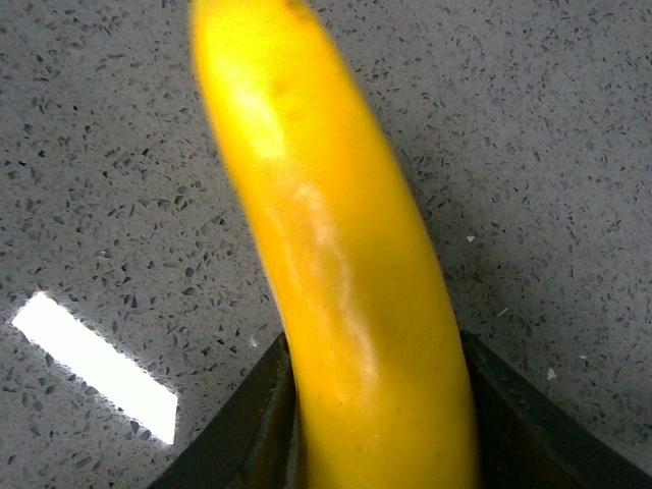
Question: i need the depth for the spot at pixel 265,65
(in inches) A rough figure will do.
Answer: 3 in

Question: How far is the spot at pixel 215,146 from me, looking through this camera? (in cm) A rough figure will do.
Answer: 12 cm

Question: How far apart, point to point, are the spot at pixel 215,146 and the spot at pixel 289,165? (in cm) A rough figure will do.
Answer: 5 cm

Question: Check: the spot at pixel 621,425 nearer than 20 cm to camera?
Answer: Yes

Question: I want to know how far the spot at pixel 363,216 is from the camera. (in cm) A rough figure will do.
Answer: 8 cm

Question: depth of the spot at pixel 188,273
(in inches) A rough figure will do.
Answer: 5 in

